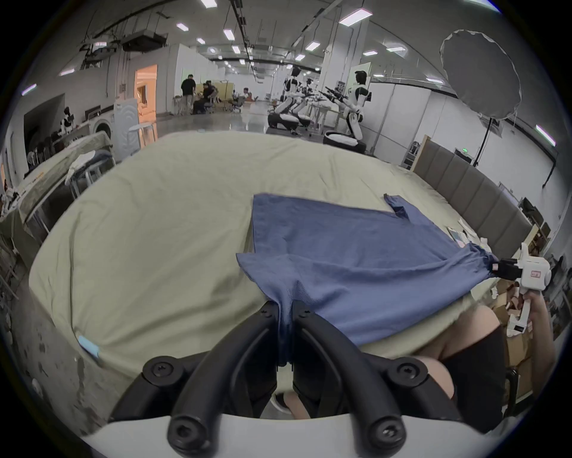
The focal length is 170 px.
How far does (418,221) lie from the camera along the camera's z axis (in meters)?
0.444

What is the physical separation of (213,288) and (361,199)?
1.570ft

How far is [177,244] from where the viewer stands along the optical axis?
0.248 m

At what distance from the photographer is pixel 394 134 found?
253.8 cm

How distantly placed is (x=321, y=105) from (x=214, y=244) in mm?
4416

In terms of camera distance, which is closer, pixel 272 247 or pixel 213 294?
pixel 213 294

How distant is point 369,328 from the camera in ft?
0.536

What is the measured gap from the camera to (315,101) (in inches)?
151.85

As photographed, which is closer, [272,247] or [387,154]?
[272,247]

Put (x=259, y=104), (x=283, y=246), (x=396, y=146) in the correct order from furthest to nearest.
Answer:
1. (x=259, y=104)
2. (x=396, y=146)
3. (x=283, y=246)

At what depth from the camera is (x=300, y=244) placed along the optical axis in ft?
0.876

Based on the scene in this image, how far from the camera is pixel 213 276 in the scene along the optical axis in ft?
0.729

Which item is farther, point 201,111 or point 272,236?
point 201,111

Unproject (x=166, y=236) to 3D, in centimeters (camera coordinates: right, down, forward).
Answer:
(-21.4, 1.3, 25.4)

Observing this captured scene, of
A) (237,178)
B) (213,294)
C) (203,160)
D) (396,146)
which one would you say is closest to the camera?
(213,294)

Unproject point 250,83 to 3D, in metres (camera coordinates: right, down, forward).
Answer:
(-1.488, -6.105, 5.240)

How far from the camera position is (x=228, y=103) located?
5584mm

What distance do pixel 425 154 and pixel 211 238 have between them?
66.19 inches

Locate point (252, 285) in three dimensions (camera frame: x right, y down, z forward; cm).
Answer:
(-4.7, 7.9, 22.6)

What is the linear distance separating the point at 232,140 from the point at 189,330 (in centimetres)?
84.9

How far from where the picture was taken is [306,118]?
170.37 inches

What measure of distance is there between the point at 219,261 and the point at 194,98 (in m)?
7.343

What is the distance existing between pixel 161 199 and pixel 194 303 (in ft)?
0.914
